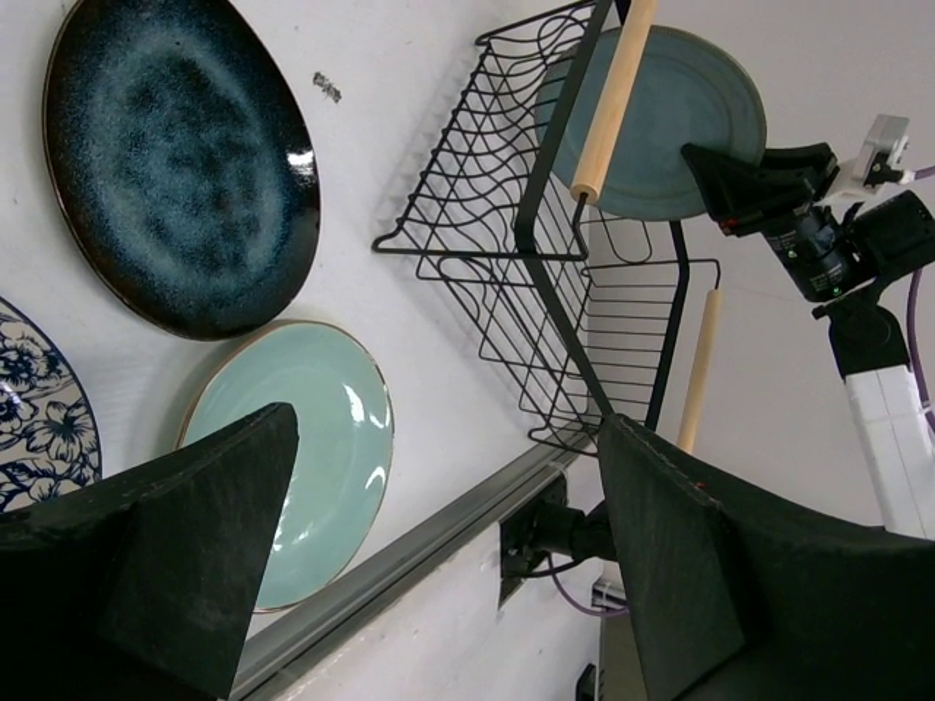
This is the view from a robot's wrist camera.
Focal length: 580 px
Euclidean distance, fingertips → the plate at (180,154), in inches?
Looks like 10.5 in.
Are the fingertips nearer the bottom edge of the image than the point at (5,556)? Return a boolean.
False.
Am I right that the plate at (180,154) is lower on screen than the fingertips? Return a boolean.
False.
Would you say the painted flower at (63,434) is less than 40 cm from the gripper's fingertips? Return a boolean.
True
